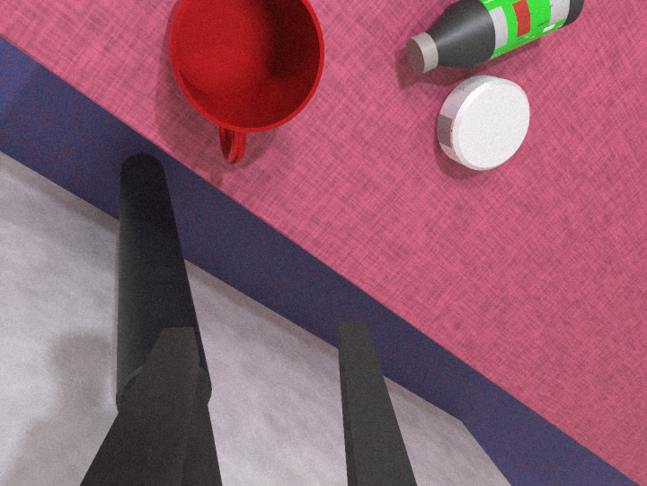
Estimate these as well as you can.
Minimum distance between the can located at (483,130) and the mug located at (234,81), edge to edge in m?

0.16 meters

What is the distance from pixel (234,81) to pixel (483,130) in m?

0.23 meters

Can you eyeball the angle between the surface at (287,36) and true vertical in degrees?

4 deg

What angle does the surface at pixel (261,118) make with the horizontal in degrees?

89 deg

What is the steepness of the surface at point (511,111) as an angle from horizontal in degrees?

0 deg

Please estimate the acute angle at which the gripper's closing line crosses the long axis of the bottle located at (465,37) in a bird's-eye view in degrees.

18 deg

